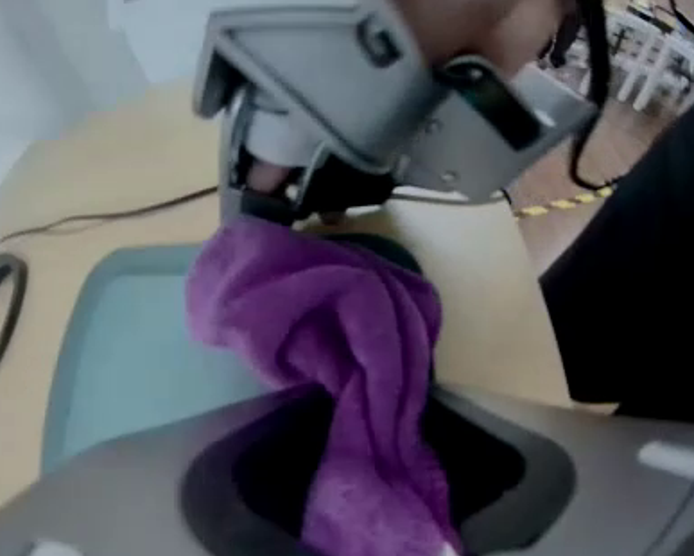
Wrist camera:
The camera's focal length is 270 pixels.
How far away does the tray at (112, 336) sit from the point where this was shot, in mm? around 156 millimeters
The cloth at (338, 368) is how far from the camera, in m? around 0.090 meters
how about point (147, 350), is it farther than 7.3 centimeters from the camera yep
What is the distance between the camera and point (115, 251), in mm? around 174 millimeters
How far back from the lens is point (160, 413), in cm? around 13.0 centimeters
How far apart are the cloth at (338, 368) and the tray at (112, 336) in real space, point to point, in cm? around 17.5 centimeters
